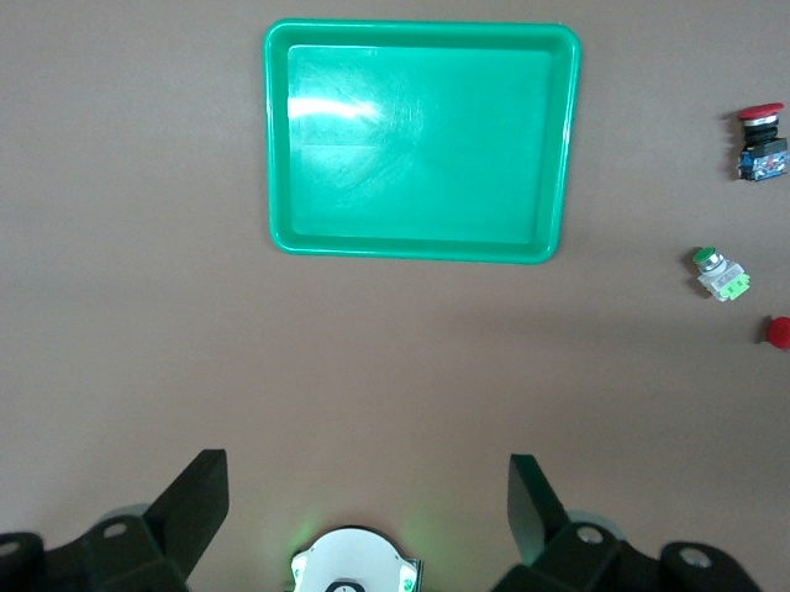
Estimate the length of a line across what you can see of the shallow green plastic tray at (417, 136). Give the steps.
Physical span ≈ 33.4 cm
Edge pixels: (266, 139), (568, 144)
Span in the image = sqrt((568 - 266)^2 + (144 - 139)^2) = 302 px
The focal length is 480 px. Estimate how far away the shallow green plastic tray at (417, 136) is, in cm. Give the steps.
Depth = focal length * physical span / span in the image = 480 * 33.4 / 302 = 53.1 cm
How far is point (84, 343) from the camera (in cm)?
64.1
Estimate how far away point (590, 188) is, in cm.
55.5
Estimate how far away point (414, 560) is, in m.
0.720
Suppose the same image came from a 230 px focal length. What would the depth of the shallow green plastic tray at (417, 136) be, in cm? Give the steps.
Depth = focal length * physical span / span in the image = 230 * 33.4 / 302 = 25.4 cm
